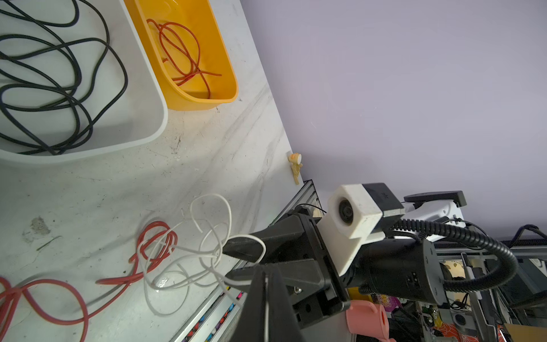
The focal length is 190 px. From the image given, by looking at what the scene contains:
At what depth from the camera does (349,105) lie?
61.5 cm

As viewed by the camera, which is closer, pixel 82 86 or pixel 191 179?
pixel 82 86

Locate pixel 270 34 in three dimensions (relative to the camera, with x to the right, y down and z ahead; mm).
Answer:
(7, -443, 678)

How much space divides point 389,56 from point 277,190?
46.7 centimetres

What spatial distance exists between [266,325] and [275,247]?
0.140 m

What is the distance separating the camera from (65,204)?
0.202 metres

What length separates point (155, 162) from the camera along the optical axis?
0.289m

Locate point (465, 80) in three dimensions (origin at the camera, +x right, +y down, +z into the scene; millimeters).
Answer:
(487, -202, 475)

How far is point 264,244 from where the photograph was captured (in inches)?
7.16

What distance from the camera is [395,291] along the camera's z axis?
203 mm

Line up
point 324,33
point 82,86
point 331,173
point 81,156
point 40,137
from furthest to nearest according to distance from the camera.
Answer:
point 331,173, point 324,33, point 82,86, point 40,137, point 81,156

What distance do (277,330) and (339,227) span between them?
11.8cm

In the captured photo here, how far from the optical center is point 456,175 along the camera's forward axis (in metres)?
0.533

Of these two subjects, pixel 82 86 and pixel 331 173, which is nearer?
pixel 82 86

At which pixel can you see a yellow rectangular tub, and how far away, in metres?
[194, 101], 0.296 metres

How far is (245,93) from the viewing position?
1.725 ft

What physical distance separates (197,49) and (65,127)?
0.281m

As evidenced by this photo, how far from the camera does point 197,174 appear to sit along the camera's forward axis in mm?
341
